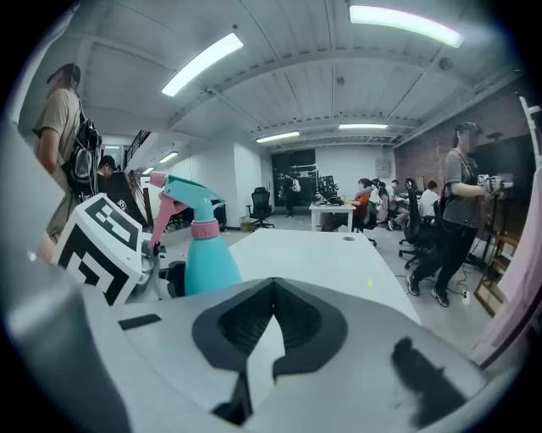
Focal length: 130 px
- In terms of distance to the camera, which is greater: pixel (278,266) or pixel (187,134)?
= pixel (187,134)
- Can you tell how far pixel (236,222) is from the camera (feet)? Number only.
= 12.2
- How far away from the viewer does pixel (233,232) sit (feet)? Number only.
= 11.8
- What distance is pixel (217,296) from the camera at (feet)? Number only.
= 0.2
- Compute the depth of pixel (301,122) in camera coordinates. Report lengths in feet. Number only.
= 10.5
- Pixel (217,296) to pixel (301,122), how far (feet)? Number only.
= 14.2
- how far apart pixel (236,222) and pixel (278,266)
Report lengths in feet. Number only.
= 11.5
- Estimate the real-world distance between pixel (187,134) and pixel (228,137). Report lengths in feet. Number only.
= 3.9
